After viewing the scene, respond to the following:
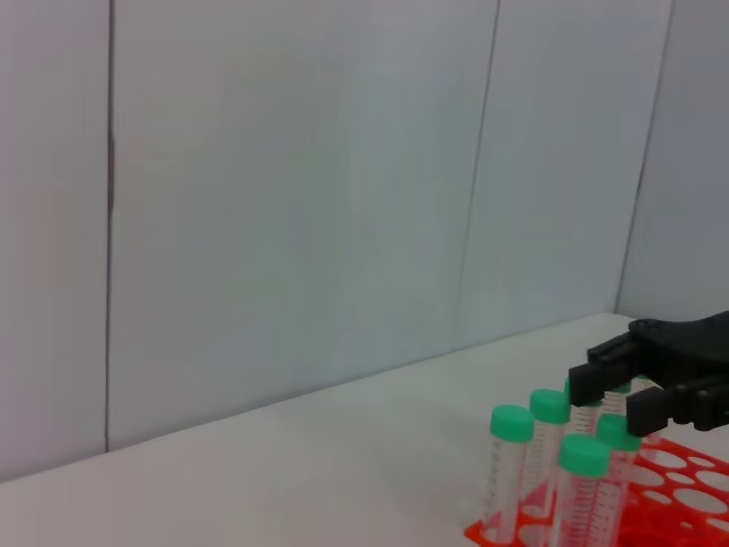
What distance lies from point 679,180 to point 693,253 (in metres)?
0.099

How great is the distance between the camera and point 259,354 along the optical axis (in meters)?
0.559

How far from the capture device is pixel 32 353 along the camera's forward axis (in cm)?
43.0

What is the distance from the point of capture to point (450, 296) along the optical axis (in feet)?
2.385

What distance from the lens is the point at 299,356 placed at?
1.937 ft

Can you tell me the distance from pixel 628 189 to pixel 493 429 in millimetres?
709

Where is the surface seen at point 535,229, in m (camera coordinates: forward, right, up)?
(0.811, 0.208, 0.055)

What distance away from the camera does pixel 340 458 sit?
0.504 m

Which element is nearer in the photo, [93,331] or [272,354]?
[93,331]

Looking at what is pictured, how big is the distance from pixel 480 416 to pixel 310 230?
21.9 cm

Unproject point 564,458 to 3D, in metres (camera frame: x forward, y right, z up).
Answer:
(0.312, 0.093, -0.081)

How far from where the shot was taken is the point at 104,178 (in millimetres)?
434

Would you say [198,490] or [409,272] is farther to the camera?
[409,272]

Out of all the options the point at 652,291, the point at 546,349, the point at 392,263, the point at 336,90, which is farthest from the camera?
the point at 652,291

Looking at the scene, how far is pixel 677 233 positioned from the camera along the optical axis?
37.22 inches

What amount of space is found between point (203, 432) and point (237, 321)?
0.086 metres

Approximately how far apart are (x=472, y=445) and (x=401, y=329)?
0.533ft

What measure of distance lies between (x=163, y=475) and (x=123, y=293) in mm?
122

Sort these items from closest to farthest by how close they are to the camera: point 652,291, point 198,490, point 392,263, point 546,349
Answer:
point 198,490 < point 392,263 < point 546,349 < point 652,291

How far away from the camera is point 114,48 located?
41.9 centimetres

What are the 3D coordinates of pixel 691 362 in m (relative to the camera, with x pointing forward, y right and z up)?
(0.341, 0.163, -0.042)

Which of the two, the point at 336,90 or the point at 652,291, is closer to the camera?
the point at 336,90

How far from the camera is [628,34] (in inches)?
33.27
